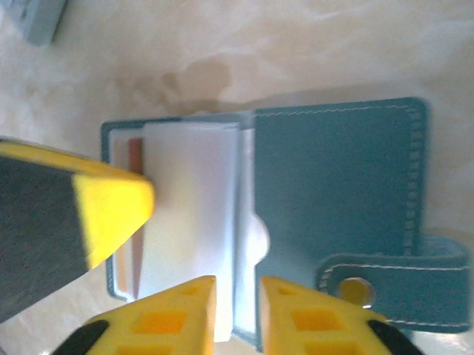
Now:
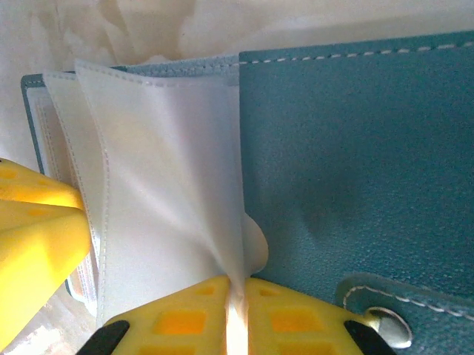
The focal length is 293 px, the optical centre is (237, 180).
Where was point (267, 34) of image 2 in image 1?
[277, 100]
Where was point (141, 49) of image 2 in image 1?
[190, 106]
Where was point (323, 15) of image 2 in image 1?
[311, 91]
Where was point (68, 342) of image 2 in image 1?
hidden
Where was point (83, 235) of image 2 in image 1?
moved
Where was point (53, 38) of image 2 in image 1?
[123, 96]
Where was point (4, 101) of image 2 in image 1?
[74, 139]
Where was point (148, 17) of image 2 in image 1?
[197, 86]
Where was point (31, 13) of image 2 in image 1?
[109, 79]
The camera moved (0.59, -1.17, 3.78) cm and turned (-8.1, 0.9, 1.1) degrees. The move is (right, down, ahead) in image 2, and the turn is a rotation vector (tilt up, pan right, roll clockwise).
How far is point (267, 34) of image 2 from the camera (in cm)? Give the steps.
Match in image 1: (277, 100)
Lens distortion: small
Without the rotation = (277, 100) rotated by (8.1, -0.9, -1.1) degrees = (272, 53)
Disparity in y = 53 − 34 = 19 px
Pixels from centre = 53 − 180 = -127 px
Depth = (focal length × move down − pixels from centre × move ahead) ÷ disparity = (293 × (-1.17) − (-127) × 3.78) ÷ 19 = (-342.81 − (-480.06)) ÷ 19 = 137.25 ÷ 19 = 7.2 cm
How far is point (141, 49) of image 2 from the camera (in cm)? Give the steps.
Match in image 1: (190, 106)
Lens distortion: small
Without the rotation = (190, 106) rotated by (8.1, -0.9, -1.1) degrees = (181, 61)
Disparity in x = 181 − 141 = 40 px
Pixels from centre = 181 − 237 = -56 px
Depth = (focal length × move right − pixels from centre × move ahead) ÷ disparity = (293 × 0.59 − (-56) × 3.78) ÷ 40 = (172.87 − (-211.68)) ÷ 40 = 384.55 ÷ 40 = 9.6 cm
